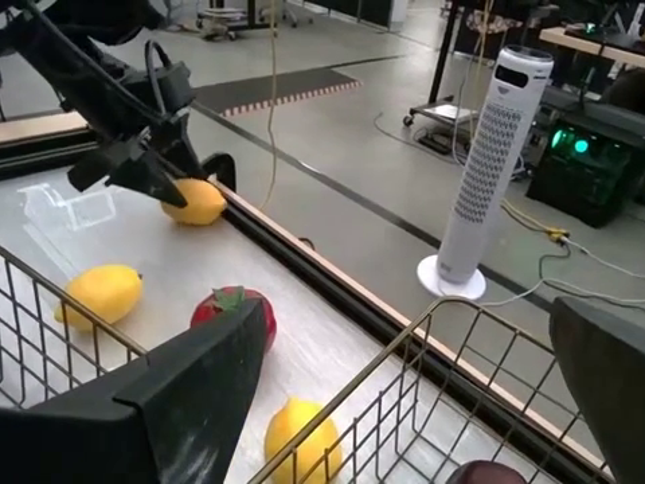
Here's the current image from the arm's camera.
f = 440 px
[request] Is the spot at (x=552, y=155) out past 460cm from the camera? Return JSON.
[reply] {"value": false}
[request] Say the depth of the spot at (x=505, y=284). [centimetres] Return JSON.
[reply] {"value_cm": 184.2}
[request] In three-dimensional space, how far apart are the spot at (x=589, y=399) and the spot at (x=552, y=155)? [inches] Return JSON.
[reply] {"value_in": 105.2}
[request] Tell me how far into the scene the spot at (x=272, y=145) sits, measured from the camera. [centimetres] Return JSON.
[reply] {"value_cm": 265.7}
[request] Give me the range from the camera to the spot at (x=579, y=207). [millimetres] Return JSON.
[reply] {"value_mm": 2336}
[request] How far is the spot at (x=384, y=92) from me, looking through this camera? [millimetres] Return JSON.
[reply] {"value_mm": 3730}
